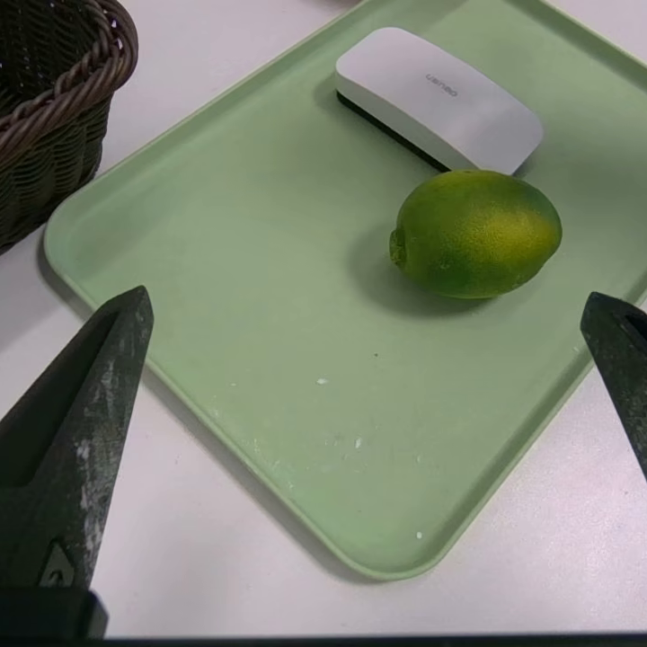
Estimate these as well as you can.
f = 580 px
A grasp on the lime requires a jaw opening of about eight centimetres.
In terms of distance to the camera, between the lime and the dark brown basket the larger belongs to the dark brown basket.
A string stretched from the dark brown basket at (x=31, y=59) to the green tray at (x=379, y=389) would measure twenty-seven centimetres.
